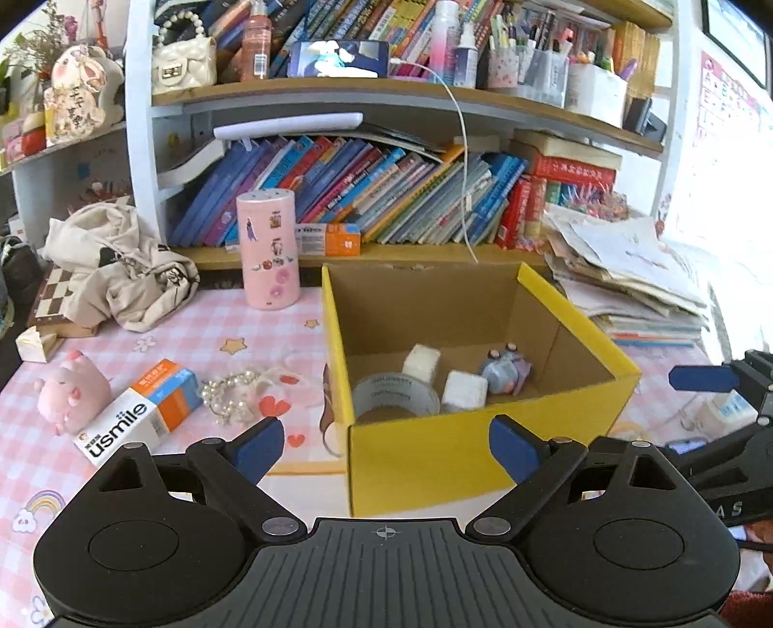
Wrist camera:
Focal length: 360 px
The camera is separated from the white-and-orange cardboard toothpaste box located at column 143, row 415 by 27 cm.
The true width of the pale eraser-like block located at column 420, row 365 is 3 cm.
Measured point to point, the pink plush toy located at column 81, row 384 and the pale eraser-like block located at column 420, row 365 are 34 cm apart.
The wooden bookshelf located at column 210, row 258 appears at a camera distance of 56 cm.
